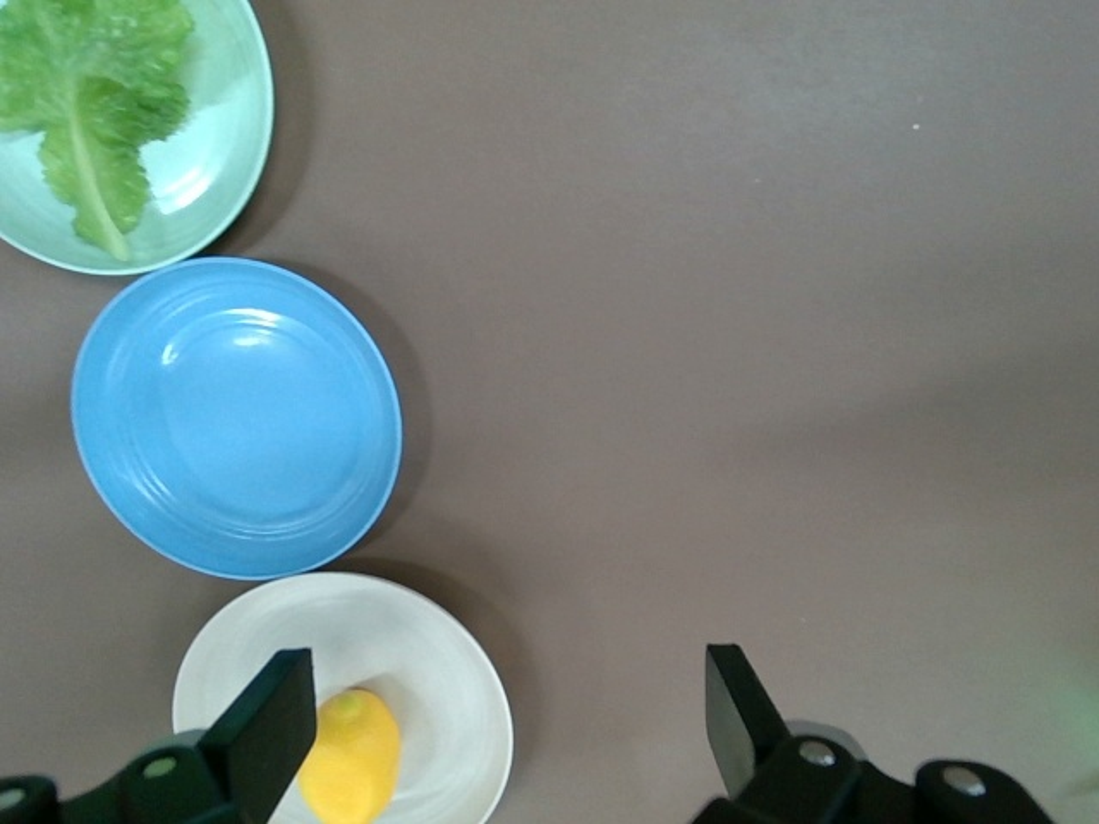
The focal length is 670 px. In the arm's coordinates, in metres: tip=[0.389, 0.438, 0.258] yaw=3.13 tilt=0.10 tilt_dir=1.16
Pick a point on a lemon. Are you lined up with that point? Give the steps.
Lemon: at (349, 756)
Where the gripper would land: (548, 424)
Offset right in the image ≈ -0.119 m
Offset up in the image ≈ -0.188 m
Image right, in the arm's axes = (cos(yaw), sin(yaw)) = (cos(3.13), sin(3.13)) = (-1.000, 0.012)
Image up, in the arm's axes = (-sin(yaw), cos(yaw)) = (-0.012, -1.000)
Move = offset right × image right + offset up × image up = -0.119 × (-1.000, 0.012) + (-0.188) × (-0.012, -1.000) = (0.121, 0.187) m
New position = tip + move = (0.389, 0.438) + (0.121, 0.187) = (0.510, 0.625) m
Length of the move = √(0.121² + 0.187²) = 0.223 m
Lined up (within 0.02 m)? 0.223 ≥ 0.02, so no
